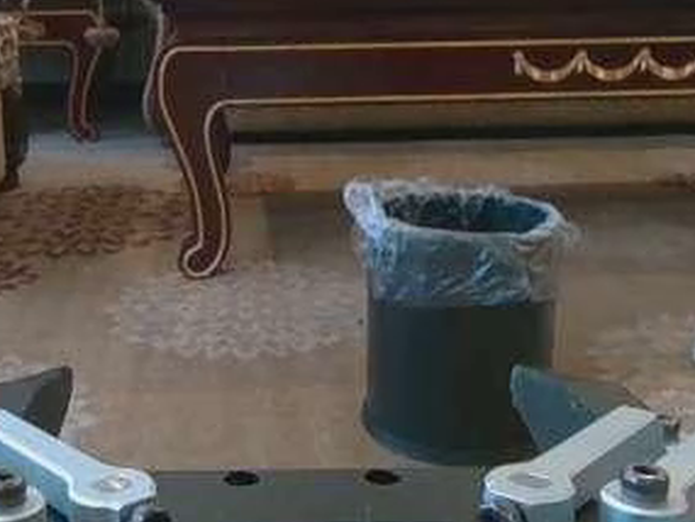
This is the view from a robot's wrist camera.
> Which would the camera see as farther away: the point at (676,52) or the point at (325,171)?
The point at (325,171).
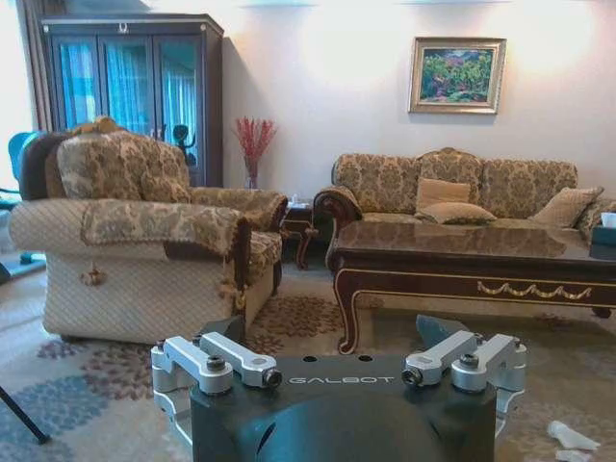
> Which would the camera see as farther away: the point at (549,166) or the point at (228,287)?
The point at (549,166).
